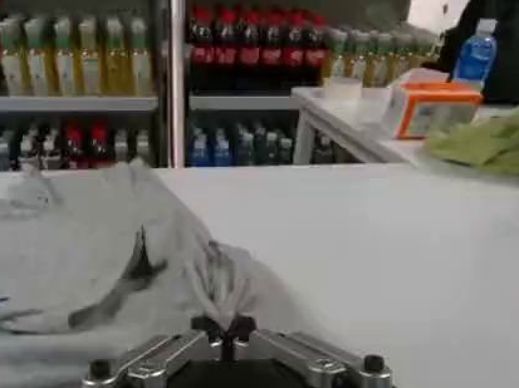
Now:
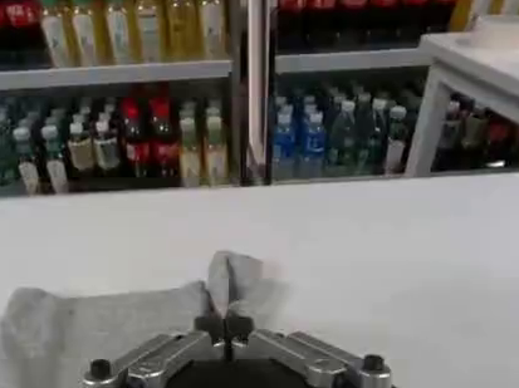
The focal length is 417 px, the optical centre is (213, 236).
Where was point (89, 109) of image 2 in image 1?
[37, 132]
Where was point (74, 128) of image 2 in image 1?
[24, 146]
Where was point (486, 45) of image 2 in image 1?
[331, 97]
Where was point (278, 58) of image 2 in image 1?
[192, 97]
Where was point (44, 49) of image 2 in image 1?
[2, 81]
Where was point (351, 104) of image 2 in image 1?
[250, 136]
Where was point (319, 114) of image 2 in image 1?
[226, 142]
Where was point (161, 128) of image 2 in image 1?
[99, 149]
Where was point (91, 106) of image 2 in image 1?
[38, 129]
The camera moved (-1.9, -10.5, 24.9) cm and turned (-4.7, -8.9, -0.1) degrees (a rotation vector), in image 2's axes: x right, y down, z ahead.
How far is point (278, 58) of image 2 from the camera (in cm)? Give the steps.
In image 1: (192, 97)
Lens distortion: small
Corrected for the turn = (192, 97) rotated by (4.7, 8.9, 0.1) degrees = (258, 57)
Shift in x = 258 - 278 = -20 px
Pixels from centre = 258 - 213 = 45 px
Depth = (focal length * move right - pixels from centre * move ahead) / shift = (417 * (-1.9) - 45 * 24.9) / (-20) = (-792.3 - 1120.5) / (-20) = -1912.8 / (-20) = 95.6 cm
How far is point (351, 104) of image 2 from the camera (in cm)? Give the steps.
In image 1: (250, 136)
Lens distortion: small
Corrected for the turn = (250, 136) rotated by (4.7, 8.9, 0.1) degrees = (319, 96)
Shift in x = 319 - 351 = -32 px
Pixels from centre = 319 - 213 = 106 px
Depth = (focal length * move right - pixels from centre * move ahead) / shift = (417 * (-1.9) - 106 * 24.9) / (-32) = (-792.3 - 2639.4) / (-32) = -3431.7 / (-32) = 107.2 cm
